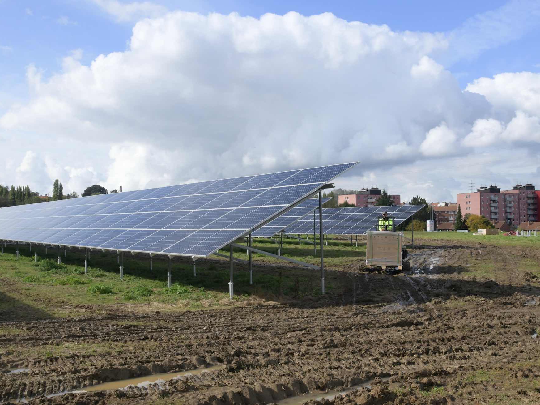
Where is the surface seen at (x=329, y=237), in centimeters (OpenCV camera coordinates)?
(917, 547, 6839)

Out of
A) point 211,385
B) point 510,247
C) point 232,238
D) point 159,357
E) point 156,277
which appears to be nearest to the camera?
point 211,385

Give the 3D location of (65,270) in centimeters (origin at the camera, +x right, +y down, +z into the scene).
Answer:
(-1258, 421, 2663)

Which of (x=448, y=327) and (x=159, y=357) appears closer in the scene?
(x=159, y=357)

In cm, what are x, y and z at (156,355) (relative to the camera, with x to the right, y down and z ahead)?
(-255, 343, 978)

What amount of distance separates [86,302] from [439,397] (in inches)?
550

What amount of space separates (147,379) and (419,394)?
5.06 metres

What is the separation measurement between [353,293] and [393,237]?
7.17 metres

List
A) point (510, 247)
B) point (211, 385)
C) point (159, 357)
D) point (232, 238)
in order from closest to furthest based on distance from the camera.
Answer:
1. point (211, 385)
2. point (159, 357)
3. point (232, 238)
4. point (510, 247)

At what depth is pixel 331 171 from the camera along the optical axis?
2005 centimetres

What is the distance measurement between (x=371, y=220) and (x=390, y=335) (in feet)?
118

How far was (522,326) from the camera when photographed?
42.7 ft

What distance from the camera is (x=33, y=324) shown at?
13.0 metres

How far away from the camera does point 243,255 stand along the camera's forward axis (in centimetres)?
3896

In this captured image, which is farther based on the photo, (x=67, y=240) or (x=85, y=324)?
(x=67, y=240)

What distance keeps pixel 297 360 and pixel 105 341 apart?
5081mm

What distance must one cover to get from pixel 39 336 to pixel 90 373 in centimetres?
414

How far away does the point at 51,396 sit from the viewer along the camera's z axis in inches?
290

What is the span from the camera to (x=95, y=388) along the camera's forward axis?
26.1 ft

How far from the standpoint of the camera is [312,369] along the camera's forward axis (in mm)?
8926

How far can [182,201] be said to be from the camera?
27.5 metres

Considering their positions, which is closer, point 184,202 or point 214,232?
point 214,232

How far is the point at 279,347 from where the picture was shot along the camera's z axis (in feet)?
34.5
